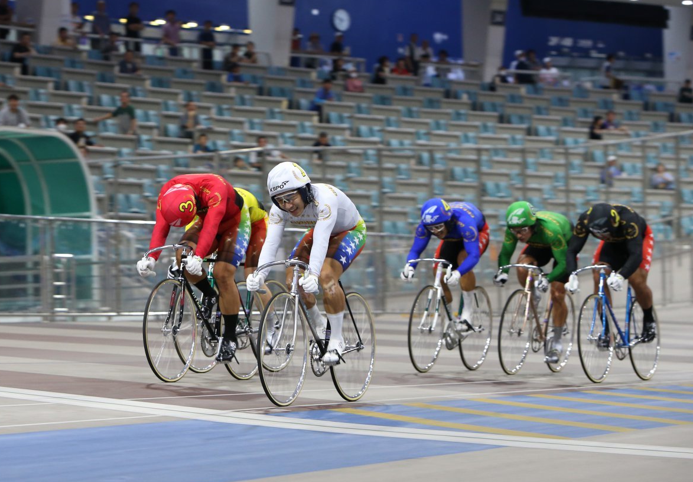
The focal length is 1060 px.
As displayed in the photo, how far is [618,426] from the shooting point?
734 cm

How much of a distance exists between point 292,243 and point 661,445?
37.0 ft

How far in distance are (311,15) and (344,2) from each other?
155 cm

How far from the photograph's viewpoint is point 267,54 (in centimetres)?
2604

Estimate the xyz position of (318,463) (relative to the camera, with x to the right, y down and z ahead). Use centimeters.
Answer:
(-15, 118, 563)

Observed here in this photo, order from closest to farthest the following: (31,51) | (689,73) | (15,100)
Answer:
(15,100), (31,51), (689,73)

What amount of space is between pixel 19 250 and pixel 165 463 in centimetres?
1011

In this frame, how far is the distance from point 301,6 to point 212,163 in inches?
781

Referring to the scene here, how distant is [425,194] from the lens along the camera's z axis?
1841 centimetres

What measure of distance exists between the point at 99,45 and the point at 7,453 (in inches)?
709

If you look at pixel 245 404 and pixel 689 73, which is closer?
pixel 245 404

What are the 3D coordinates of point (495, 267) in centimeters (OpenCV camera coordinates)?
(278, 49, 1980)

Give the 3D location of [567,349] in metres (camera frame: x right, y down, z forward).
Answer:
(2.28, 1.12, 10.98)

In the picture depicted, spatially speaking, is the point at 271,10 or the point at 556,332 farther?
the point at 271,10

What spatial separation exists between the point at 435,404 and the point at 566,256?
2.98 metres

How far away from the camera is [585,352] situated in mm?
10265

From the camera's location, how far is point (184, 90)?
22.3 metres

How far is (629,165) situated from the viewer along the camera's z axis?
21.2m

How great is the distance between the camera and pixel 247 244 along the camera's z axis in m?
9.18

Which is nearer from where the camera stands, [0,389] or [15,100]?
[0,389]

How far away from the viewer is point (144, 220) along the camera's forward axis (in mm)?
16359

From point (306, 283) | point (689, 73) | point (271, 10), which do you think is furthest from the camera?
point (689, 73)

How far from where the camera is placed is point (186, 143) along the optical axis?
1885 cm
